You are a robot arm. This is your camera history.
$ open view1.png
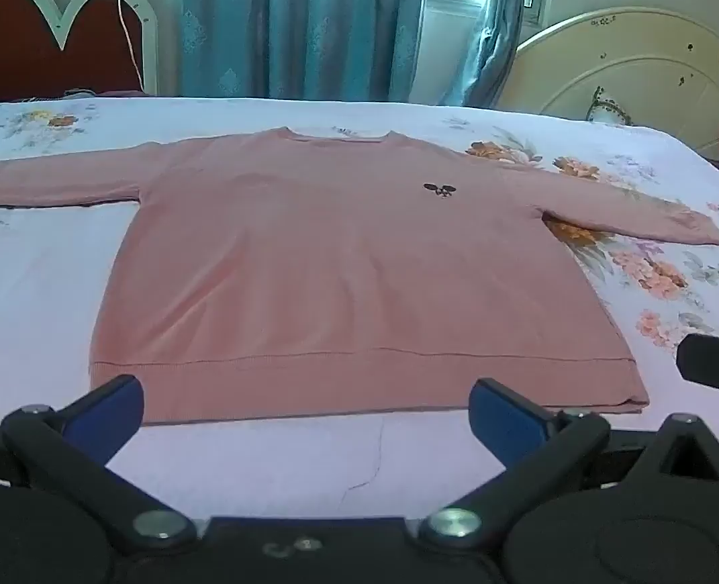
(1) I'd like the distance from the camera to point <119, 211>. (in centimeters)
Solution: 53.6
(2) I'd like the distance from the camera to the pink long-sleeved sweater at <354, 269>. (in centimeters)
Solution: 49.5
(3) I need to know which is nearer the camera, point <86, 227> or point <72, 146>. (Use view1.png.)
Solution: point <86, 227>
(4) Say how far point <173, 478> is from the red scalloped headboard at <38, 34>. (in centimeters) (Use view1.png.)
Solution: 194.0
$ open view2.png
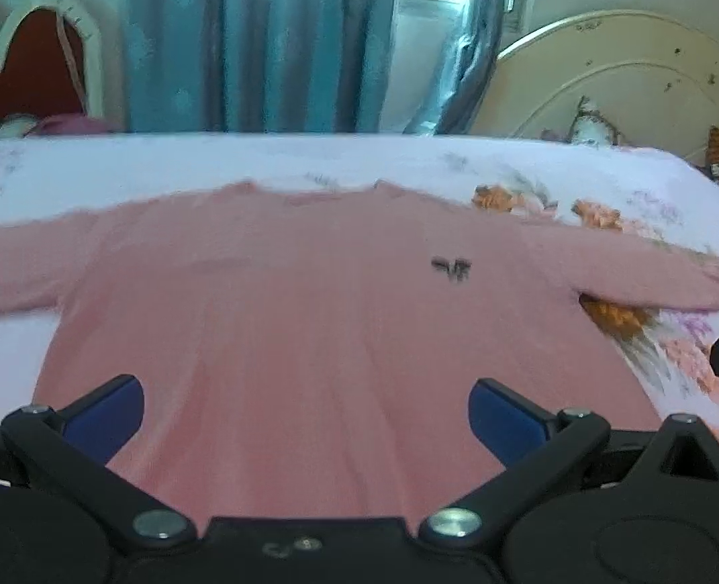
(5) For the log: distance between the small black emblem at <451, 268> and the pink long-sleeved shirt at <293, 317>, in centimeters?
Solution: 18.7
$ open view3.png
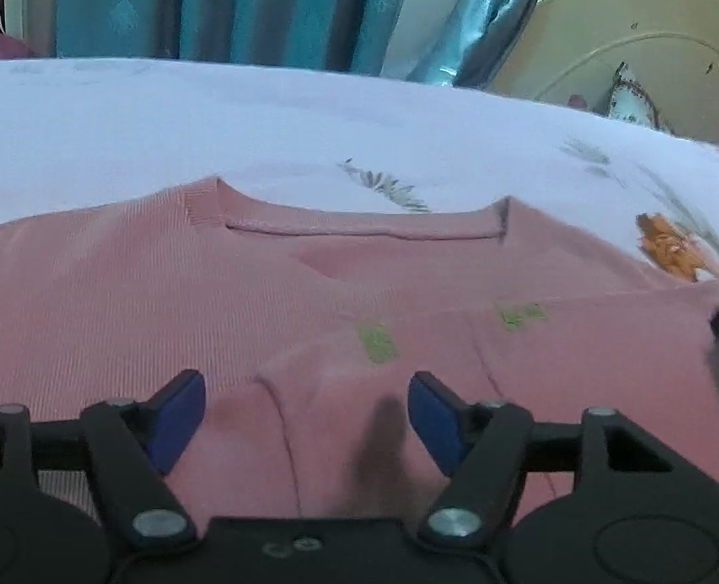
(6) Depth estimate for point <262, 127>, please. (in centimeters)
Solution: 31.4
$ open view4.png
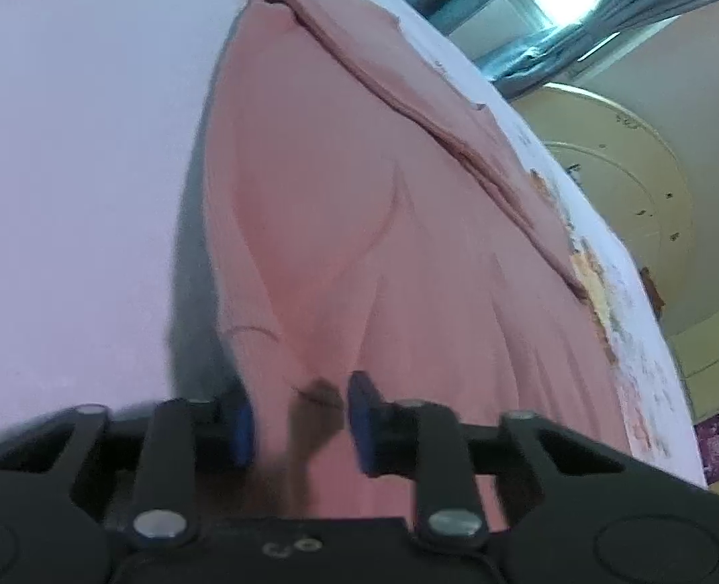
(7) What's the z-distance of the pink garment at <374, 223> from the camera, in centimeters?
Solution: 24.7
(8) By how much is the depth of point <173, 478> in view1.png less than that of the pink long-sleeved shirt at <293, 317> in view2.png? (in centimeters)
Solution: 13.2
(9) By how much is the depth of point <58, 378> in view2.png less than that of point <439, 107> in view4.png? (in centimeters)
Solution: 12.4
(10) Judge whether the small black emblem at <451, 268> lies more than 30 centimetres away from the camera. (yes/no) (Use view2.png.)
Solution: Yes
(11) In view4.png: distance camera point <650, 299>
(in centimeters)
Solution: 232.8
